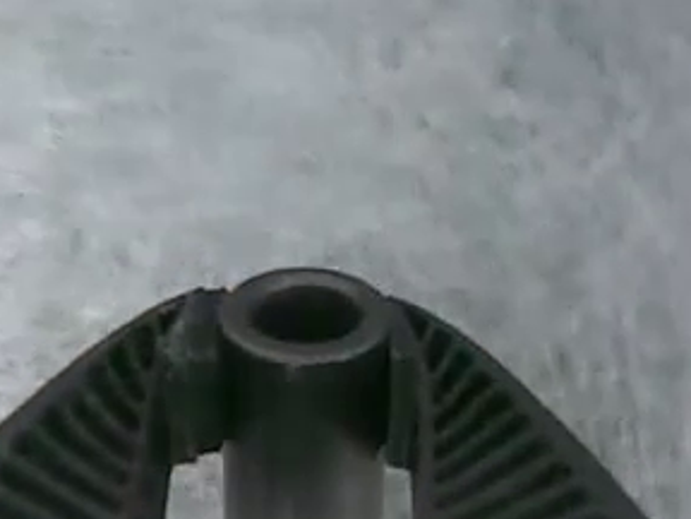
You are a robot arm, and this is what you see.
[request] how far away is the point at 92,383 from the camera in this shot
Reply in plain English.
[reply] Estimated at 11.5 cm.
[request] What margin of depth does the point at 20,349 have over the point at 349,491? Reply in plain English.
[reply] The gap is 11.4 cm.
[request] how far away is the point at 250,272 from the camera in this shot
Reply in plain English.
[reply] Depth: 24.2 cm.
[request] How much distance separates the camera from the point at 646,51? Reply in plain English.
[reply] It's 23.4 cm away.
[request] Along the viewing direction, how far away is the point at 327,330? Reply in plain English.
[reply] The camera is 13.6 cm from the point at 327,330.
